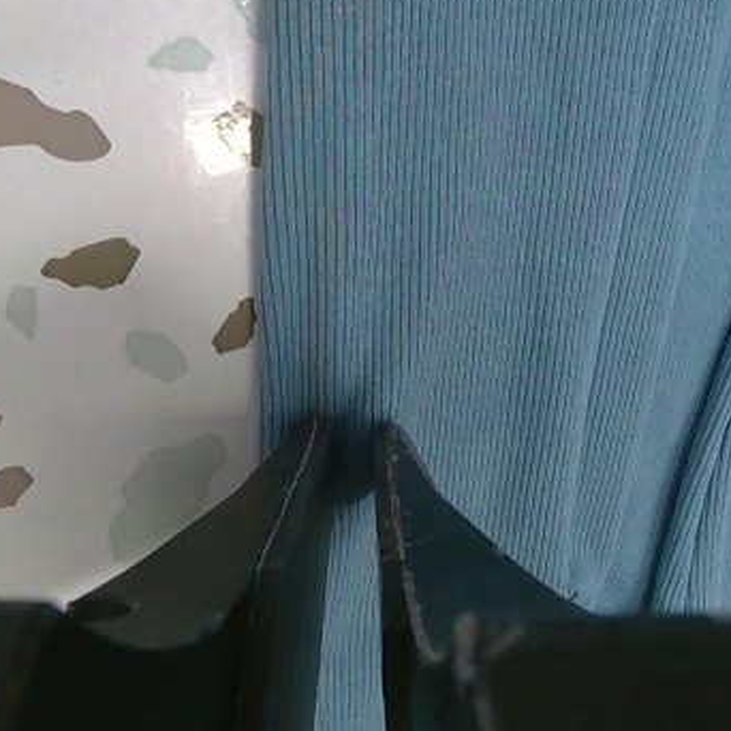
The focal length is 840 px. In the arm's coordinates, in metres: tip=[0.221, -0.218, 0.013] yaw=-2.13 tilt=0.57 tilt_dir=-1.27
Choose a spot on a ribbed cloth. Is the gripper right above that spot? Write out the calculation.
Ribbed cloth: at (597, 101)
Spot straight below the gripper: (342, 425)
Gap right in the picture ≈ 0.050 m
Gap up in the picture ≈ 0.055 m
Picture right, in the arm's axes = (cos(yaw), sin(yaw)) = (cos(-2.13), sin(-2.13)) = (-0.531, -0.848)
Picture up, in the arm's axes = (-sin(yaw), cos(yaw)) = (0.848, -0.531)
Move = gap right × picture right + gap up × picture up = 0.050 × (-0.531, -0.848) + 0.055 × (0.848, -0.531) = (0.020, -0.072) m
Goal = tip + move = (0.221, -0.218) + (0.020, -0.072) = (0.241, -0.290) m
Length of the move = √(0.020² + (-0.072)²) = 0.075 m
Lined up (within 0.02 m)? 0.075 ≥ 0.02, so no
